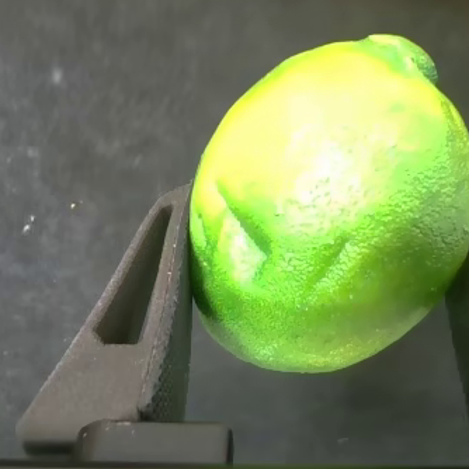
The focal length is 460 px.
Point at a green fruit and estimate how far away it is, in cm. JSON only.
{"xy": [336, 188], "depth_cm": 8.7}
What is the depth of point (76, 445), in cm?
6.8
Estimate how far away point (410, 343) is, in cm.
23.3
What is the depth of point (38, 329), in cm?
23.8
